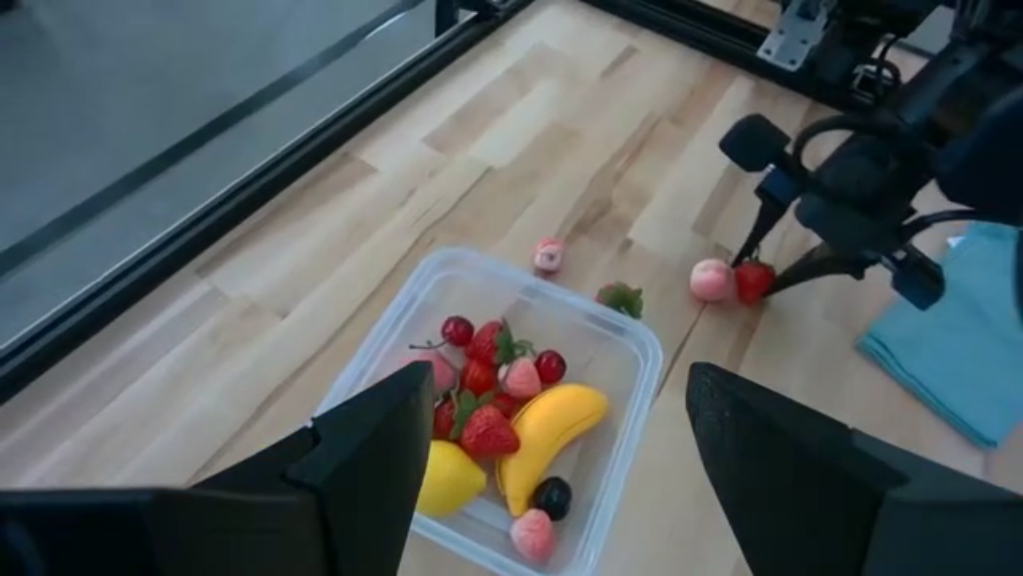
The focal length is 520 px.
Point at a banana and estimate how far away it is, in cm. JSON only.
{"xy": [566, 410], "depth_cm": 37.0}
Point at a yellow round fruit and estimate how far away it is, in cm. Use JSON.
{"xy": [453, 479], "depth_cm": 33.0}
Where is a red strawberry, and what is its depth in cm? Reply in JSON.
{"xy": [488, 439], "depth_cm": 35.3}
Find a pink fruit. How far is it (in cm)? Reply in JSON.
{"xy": [534, 541], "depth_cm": 32.4}
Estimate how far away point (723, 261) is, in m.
0.510
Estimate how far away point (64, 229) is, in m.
1.411
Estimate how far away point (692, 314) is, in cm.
46.8
